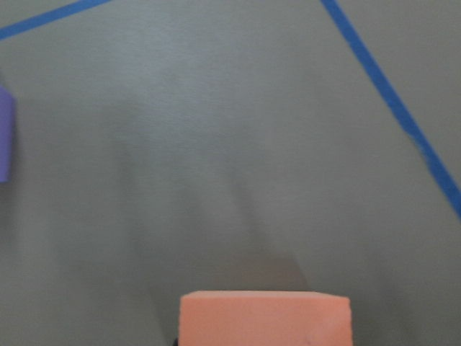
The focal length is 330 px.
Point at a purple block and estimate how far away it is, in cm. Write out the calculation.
Location: (7, 101)
Opposite edges: (7, 91), (7, 180)
Size in the image = 180 - 91 = 89 px
True size ≈ 6.1 cm
Depth = focal length * true size / size in the image = 330 * 6.1 / 89 = 22.6 cm
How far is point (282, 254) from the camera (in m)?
0.190
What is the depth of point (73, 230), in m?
0.199
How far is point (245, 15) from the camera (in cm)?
23.9
